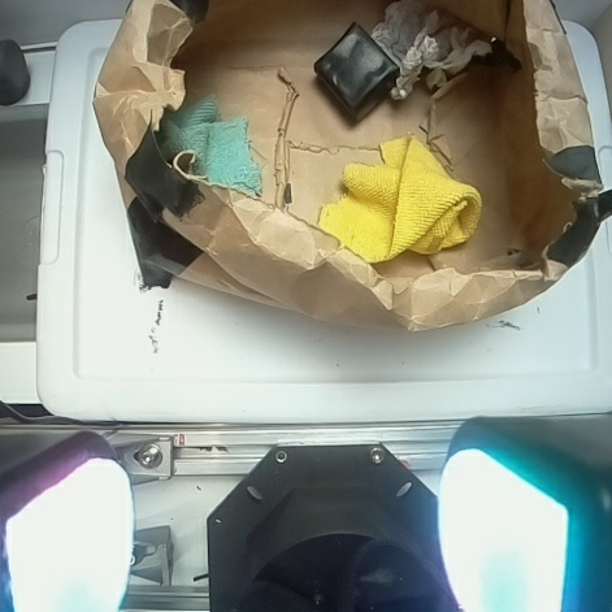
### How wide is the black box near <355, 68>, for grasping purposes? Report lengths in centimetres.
4.6 centimetres

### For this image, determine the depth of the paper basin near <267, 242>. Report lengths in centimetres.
18.1 centimetres

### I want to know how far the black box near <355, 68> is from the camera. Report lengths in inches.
10.9 inches

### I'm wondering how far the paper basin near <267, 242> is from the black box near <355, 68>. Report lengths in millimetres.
172 millimetres

